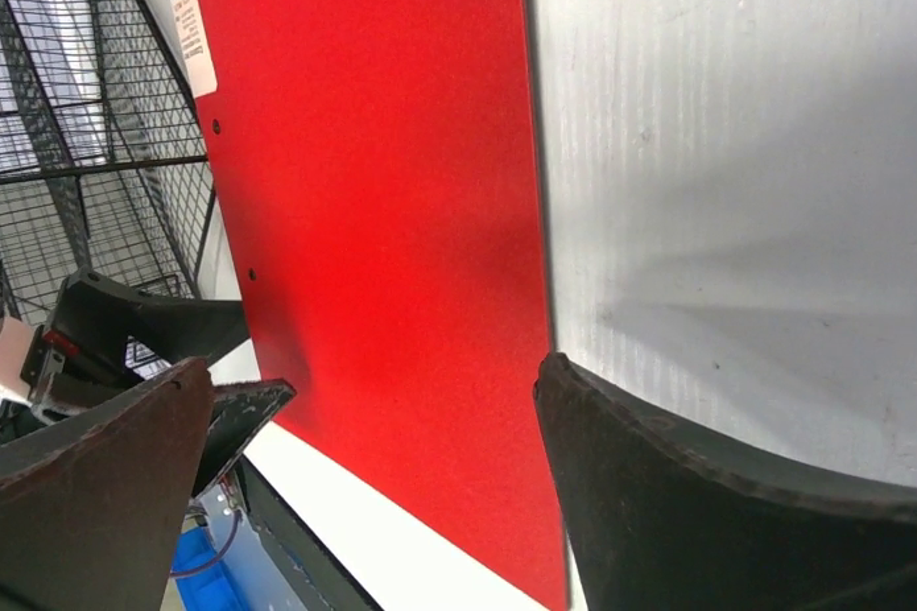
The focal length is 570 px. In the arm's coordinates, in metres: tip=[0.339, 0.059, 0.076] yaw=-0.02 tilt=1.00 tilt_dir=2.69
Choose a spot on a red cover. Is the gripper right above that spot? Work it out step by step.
Red cover: at (367, 106)
Spot straight below the gripper: (526, 302)
Offset right in the image ≈ -0.083 m
Offset up in the image ≈ 0.046 m
Image right, in the arm's axes = (cos(yaw), sin(yaw)) = (cos(-0.02), sin(-0.02)) = (1.000, -0.020)
Image up, in the arm's axes = (-sin(yaw), cos(yaw)) = (0.020, 1.000)
Move = offset right · image right + offset up · image up = -0.083 · (1.000, -0.020) + 0.046 · (0.020, 1.000) = (-0.082, 0.048) m
New position = tip + move = (0.339, 0.059) + (-0.082, 0.048) = (0.257, 0.107) m
Distance to move = √((-0.082)² + 0.048²) = 0.095 m
Lined up (within 0.02 m)? 0.095 ≥ 0.02, so no
